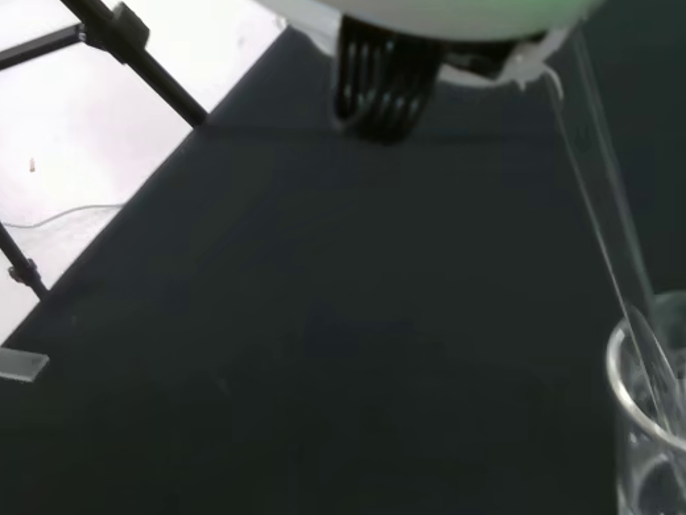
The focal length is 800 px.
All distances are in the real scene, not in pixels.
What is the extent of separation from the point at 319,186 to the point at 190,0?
2415 mm

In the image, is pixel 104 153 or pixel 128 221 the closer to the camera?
pixel 128 221

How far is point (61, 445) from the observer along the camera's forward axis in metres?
0.415

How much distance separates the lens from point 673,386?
290 millimetres

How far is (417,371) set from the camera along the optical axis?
0.398 metres

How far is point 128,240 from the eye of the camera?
0.536m

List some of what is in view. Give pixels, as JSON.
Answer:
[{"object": "thin glass rod", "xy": [608, 218]}]

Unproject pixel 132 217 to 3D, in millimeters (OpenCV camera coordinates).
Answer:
(-144, -28, 556)

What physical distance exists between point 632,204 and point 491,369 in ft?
0.460

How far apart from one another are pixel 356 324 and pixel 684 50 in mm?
318

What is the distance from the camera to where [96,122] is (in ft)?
7.347

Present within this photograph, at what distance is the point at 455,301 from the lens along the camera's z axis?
0.427 meters

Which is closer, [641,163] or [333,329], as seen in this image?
[333,329]

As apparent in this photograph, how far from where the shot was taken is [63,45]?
2.022 feet

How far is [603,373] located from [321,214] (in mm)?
210

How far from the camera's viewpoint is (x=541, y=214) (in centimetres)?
46.4

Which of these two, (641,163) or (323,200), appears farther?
(323,200)

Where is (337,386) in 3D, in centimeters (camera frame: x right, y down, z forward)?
(-0.3, 6.4, 40.2)
